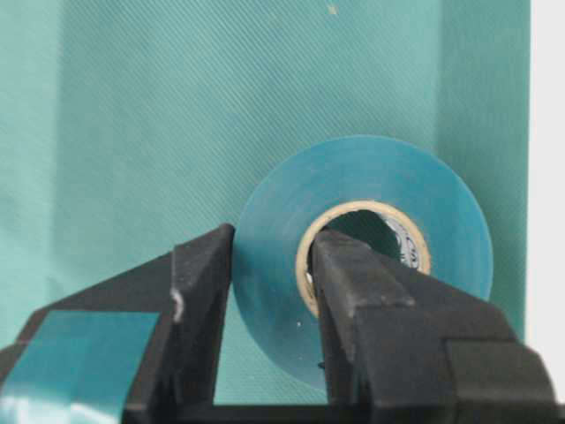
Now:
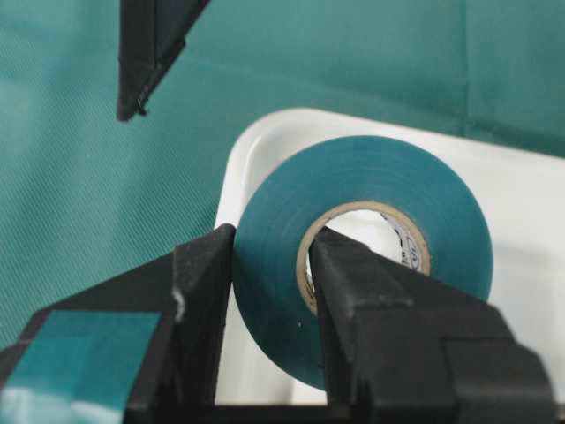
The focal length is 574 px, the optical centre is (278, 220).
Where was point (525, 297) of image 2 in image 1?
out of view
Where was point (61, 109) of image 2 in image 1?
out of view
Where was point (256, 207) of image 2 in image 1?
moved
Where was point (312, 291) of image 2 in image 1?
moved
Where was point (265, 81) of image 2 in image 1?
out of view
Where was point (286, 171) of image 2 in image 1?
moved
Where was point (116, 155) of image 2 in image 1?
out of view
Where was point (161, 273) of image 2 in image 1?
on the gripper
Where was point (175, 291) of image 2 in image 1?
on the gripper
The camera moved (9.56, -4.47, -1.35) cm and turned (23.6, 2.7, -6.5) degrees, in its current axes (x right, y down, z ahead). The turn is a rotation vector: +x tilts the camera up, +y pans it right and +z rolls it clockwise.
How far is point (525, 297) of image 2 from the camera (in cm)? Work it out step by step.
Same point in image 1: out of view, so can't triangulate
Depth ≈ 25.7 cm
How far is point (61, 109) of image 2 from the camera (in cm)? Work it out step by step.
Same point in image 1: out of view, so can't triangulate
Depth ≈ 26.7 cm
